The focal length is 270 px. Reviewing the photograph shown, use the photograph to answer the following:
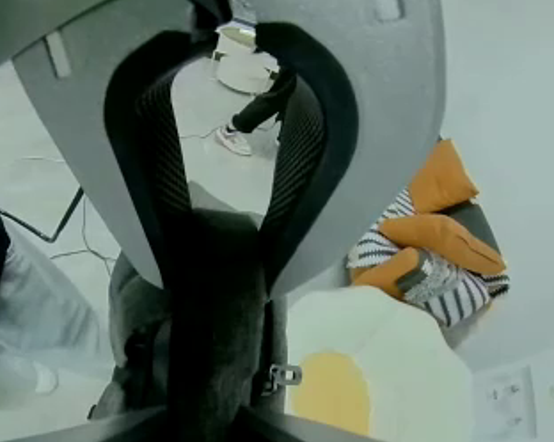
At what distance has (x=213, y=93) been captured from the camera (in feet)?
7.211

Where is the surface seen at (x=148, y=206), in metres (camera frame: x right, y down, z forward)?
(-0.043, -0.006, 0.086)

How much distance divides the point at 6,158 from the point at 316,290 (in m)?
1.832

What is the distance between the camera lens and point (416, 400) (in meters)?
0.859

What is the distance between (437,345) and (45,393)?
150.0 cm

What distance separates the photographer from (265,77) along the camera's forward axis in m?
2.383

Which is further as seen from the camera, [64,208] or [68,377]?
[64,208]

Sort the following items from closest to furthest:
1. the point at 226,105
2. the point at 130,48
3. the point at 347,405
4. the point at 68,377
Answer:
the point at 130,48, the point at 68,377, the point at 347,405, the point at 226,105

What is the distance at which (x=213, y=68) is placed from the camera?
243.7 cm

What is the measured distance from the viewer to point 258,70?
238.0 cm

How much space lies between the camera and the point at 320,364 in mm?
961

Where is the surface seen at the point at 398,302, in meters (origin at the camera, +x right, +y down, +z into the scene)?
(0.512, 0.316, 1.069)

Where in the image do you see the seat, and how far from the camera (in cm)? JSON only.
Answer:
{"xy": [389, 363], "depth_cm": 98.5}

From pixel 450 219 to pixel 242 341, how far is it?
117.5cm

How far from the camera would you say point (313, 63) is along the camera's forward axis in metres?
0.067

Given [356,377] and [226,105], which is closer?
[356,377]

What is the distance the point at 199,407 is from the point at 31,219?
1373mm

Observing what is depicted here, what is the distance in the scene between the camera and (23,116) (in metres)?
1.232
